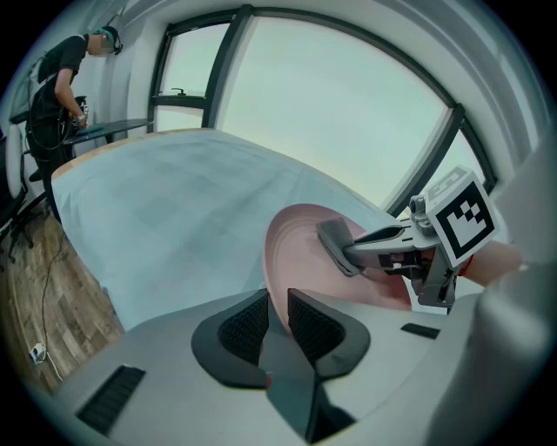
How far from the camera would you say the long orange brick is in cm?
There isn't a long orange brick in this view.
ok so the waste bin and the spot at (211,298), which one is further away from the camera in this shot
I can't see the waste bin here.
Which has the lower depth value, the spot at (309,224) or the pink plate?
Going with the pink plate.
